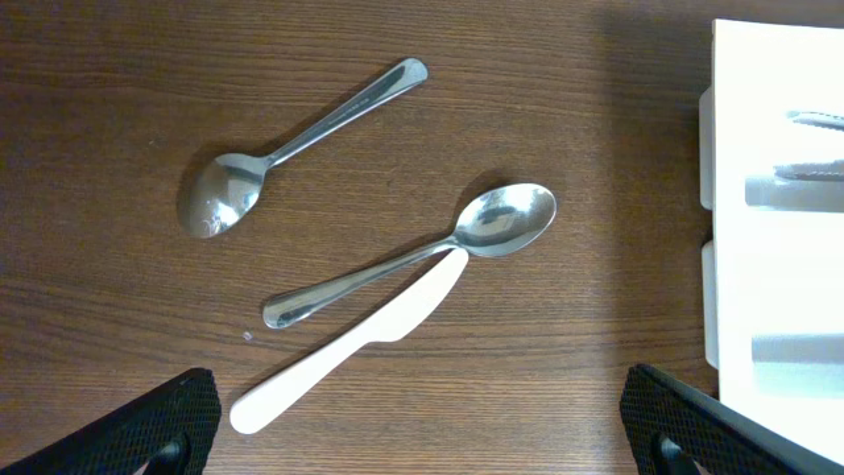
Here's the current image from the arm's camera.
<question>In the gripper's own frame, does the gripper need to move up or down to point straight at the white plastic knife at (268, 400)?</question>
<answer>down</answer>
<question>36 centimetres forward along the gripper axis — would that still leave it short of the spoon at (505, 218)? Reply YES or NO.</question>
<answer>NO</answer>
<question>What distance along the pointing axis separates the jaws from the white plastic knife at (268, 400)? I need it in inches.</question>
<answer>4.8 inches</answer>
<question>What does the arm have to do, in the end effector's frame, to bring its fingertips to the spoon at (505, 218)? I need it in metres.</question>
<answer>0.053 metres right, then 0.038 metres down, then 0.185 metres forward</answer>
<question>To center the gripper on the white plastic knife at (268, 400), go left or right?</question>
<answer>left</answer>
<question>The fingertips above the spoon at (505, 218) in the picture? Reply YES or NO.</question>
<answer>NO</answer>
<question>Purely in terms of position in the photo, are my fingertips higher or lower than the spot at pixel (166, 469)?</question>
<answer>higher</answer>
